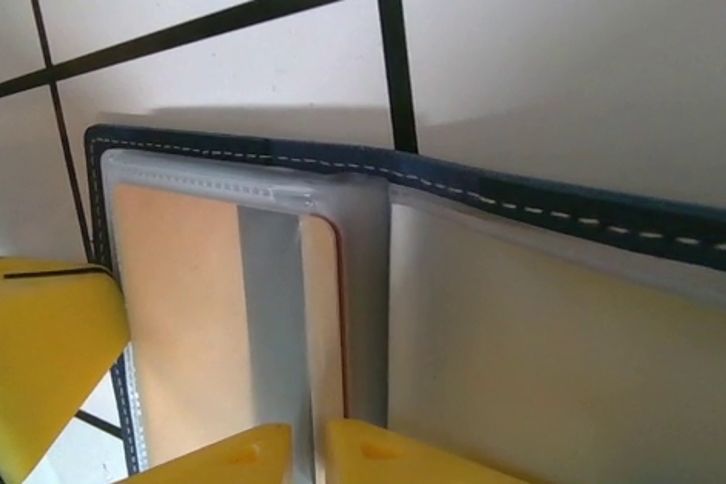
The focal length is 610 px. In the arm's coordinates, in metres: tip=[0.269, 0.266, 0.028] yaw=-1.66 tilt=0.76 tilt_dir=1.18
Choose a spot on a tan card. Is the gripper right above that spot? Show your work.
Tan card: pixel (174, 315)
Where the gripper would land: (319, 446)
Gap right in the image ≈ -0.037 m
Gap up in the image ≈ 0.012 m
Image right, in the arm's axes = (cos(yaw), sin(yaw)) = (cos(-1.66), sin(-1.66)) = (-0.089, -0.996)
Image up, in the arm's axes = (-sin(yaw), cos(yaw)) = (0.996, -0.089)
Move = gap right · image right + gap up · image up = -0.037 · (-0.089, -0.996) + 0.012 · (0.996, -0.089) = (0.015, 0.036) m
New position = tip + move = (0.269, 0.266) + (0.015, 0.036) = (0.284, 0.302) m
Length of the move = √(0.015² + 0.036²) = 0.039 m
Lined up (within 0.02 m)? 0.039 ≥ 0.02, so no
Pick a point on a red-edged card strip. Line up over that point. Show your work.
Red-edged card strip: pixel (326, 315)
Where the gripper would land: (319, 446)
Gap right in the image ≈ 0.002 m
Gap up in the image ≈ 0.023 m
Image right, in the arm's axes = (cos(yaw), sin(yaw)) = (cos(-1.66), sin(-1.66)) = (-0.089, -0.996)
Image up, in the arm's axes = (-sin(yaw), cos(yaw)) = (0.996, -0.089)
Move = gap right · image right + gap up · image up = 0.002 · (-0.089, -0.996) + 0.023 · (0.996, -0.089) = (0.023, -0.004) m
New position = tip + move = (0.269, 0.266) + (0.023, -0.004) = (0.292, 0.262) m
Length of the move = √(0.023² + (-0.004)²) = 0.023 m
Already lined up (within 0.02 m)? 0.023 ≥ 0.02, so no
